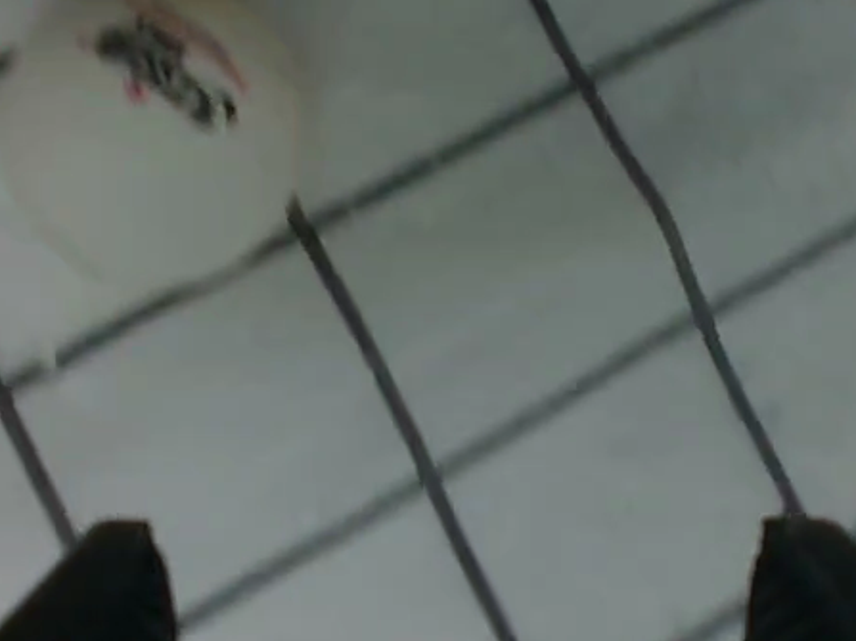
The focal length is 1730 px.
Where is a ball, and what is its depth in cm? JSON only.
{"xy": [156, 102], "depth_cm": 21.0}
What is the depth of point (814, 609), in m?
0.102
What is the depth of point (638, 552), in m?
0.255
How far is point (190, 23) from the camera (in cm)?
21.6
